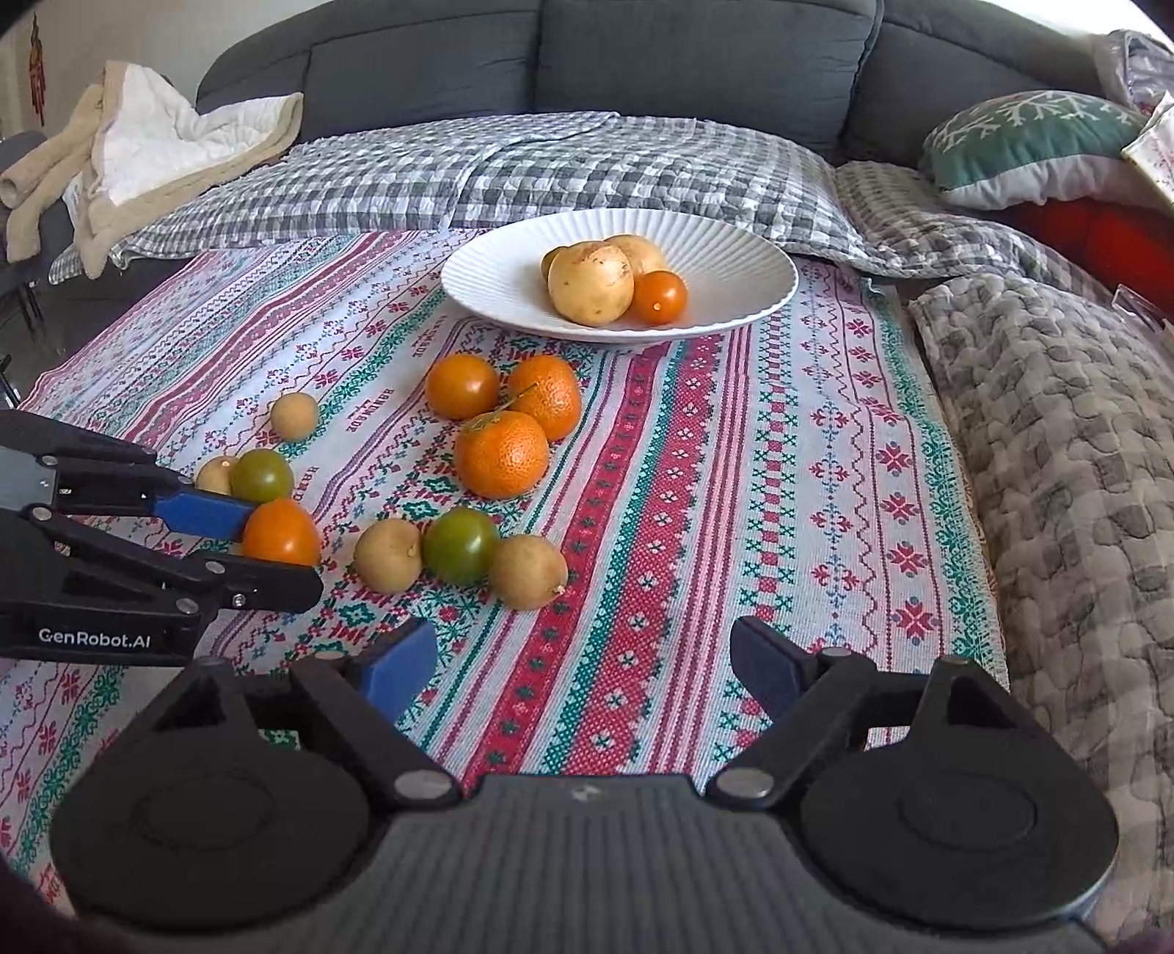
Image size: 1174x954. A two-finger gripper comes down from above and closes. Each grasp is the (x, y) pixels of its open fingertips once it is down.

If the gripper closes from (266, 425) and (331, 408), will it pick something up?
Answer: Yes

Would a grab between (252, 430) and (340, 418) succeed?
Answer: Yes

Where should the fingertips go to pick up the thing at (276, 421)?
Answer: [[261, 419], [335, 423]]

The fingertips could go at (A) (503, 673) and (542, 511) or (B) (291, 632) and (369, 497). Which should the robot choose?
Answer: A

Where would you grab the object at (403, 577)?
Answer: [[345, 575], [584, 583]]

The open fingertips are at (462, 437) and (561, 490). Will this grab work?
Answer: Yes

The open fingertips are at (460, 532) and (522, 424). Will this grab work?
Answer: No

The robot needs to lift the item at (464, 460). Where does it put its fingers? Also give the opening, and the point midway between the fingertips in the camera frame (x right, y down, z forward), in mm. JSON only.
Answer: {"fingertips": [[439, 433], [586, 501]], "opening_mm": 79, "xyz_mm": [-32, -14, 223]}

